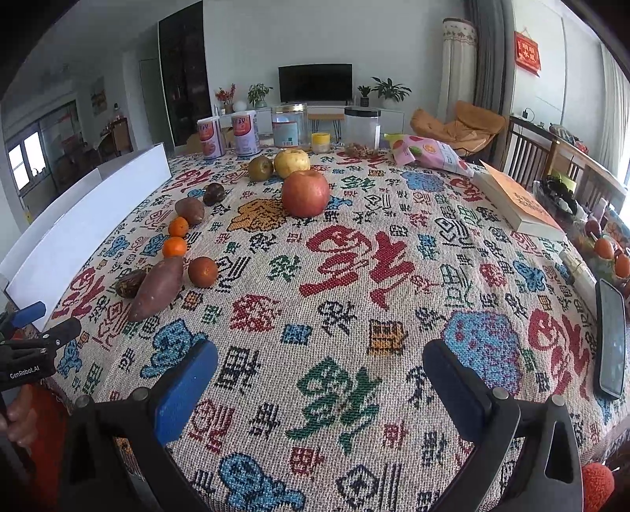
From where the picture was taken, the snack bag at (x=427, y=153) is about 0.433 m away.
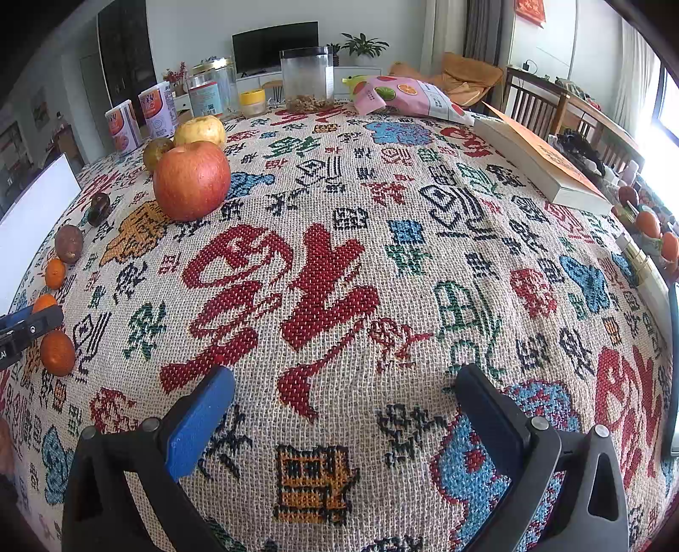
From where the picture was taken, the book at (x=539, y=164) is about 0.201 m away.
